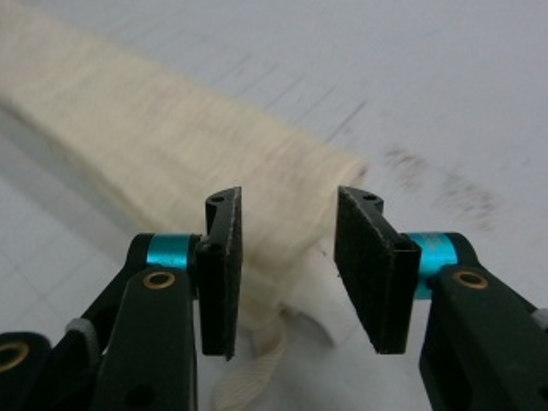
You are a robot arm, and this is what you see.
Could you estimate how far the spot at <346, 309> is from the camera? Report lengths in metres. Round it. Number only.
0.13

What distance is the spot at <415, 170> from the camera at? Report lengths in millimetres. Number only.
167

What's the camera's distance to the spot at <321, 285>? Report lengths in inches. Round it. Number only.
5

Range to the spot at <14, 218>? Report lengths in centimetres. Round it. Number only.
16

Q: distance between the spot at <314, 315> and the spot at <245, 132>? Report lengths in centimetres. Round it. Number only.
9

